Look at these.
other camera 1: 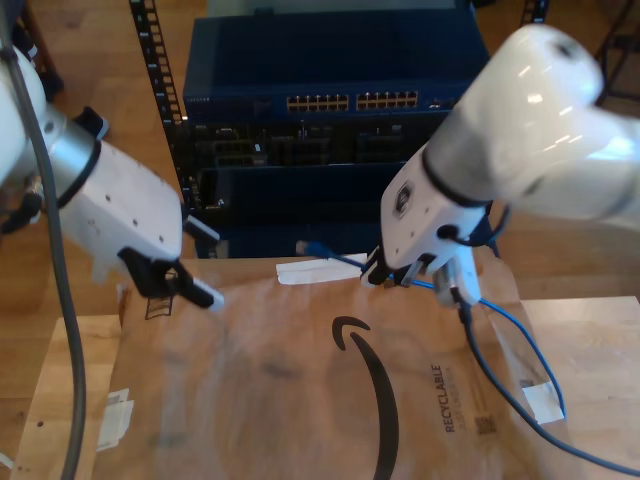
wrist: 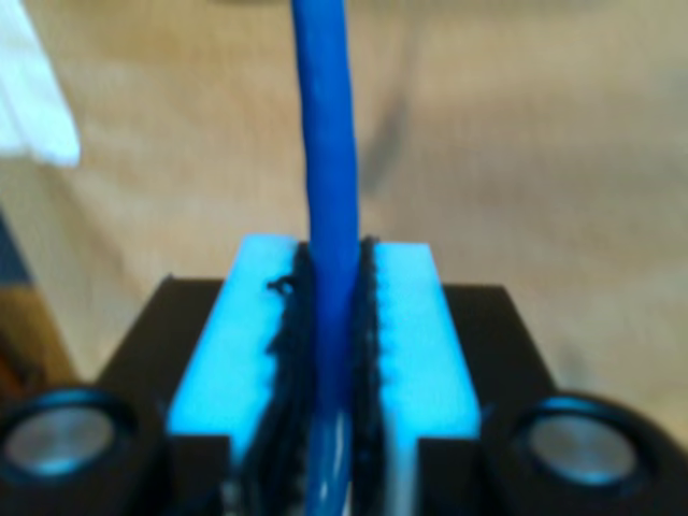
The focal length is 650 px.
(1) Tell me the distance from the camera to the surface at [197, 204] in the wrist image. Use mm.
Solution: 381 mm.
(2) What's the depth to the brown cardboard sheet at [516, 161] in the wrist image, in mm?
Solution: 339 mm.
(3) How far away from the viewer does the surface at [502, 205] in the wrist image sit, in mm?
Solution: 359 mm.
